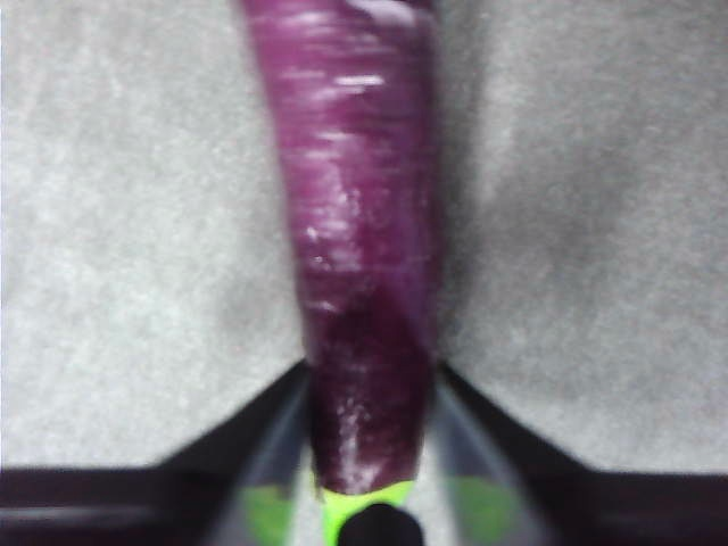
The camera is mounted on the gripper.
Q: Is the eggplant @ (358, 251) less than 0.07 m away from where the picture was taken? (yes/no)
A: no
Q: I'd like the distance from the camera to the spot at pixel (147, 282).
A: roughly 0.141 m
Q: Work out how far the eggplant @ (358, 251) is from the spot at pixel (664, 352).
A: roughly 0.083 m
